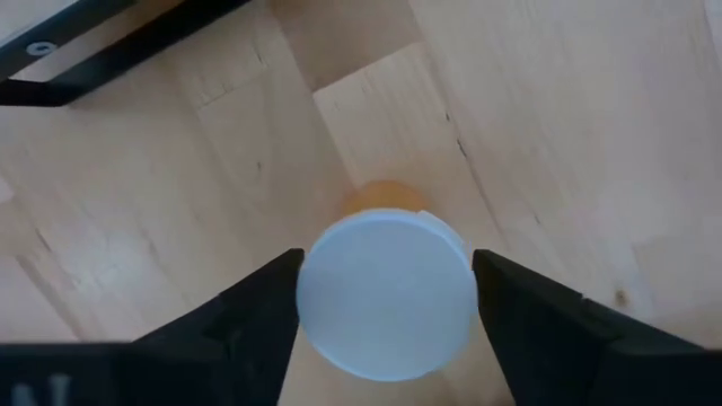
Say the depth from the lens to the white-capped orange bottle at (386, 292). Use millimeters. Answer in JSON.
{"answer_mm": 91}

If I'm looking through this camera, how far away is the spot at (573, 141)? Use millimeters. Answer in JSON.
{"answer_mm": 145}

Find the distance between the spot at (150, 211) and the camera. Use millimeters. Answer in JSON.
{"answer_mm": 165}

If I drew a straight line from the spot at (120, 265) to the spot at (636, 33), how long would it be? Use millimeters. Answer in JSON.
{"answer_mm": 239}

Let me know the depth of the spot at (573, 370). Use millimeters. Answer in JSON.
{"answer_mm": 68}

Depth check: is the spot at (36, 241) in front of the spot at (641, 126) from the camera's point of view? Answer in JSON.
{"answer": false}

